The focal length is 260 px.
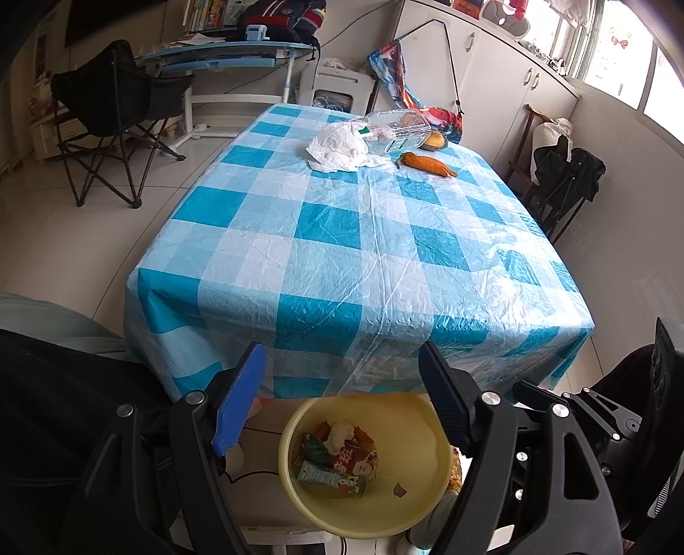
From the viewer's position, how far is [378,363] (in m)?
0.214

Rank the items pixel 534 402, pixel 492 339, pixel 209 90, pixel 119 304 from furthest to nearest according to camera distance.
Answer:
pixel 209 90 > pixel 119 304 > pixel 492 339 > pixel 534 402

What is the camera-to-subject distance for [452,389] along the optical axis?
0.259 feet

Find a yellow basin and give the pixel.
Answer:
(410,503)

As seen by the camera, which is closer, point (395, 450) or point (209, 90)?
point (395, 450)

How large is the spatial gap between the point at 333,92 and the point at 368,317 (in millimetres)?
1315

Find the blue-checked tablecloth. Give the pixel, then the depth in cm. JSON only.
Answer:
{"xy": [342, 238], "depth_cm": 21.7}

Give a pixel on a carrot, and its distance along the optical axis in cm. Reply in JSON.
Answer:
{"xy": [425, 163], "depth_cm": 35.2}

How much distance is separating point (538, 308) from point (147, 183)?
1341 millimetres

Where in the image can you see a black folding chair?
(111,106)

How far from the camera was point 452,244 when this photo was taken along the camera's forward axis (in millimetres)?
250

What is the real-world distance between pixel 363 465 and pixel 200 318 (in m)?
0.429

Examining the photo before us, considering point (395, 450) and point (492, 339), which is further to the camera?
point (395, 450)

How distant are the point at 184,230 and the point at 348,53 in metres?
1.471

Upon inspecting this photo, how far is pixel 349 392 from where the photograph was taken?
276mm

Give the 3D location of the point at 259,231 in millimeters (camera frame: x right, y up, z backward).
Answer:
(-65, 37, -203)

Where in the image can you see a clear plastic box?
[397,129]

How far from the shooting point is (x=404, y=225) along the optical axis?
0.836ft

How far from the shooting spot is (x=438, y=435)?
0.292 m

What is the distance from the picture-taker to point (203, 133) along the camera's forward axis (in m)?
1.237

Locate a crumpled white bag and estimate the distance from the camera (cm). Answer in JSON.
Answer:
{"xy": [339, 144], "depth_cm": 30.7}

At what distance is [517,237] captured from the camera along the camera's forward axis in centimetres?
29.8

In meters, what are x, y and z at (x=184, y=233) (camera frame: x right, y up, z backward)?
(-0.125, 0.035, -0.182)
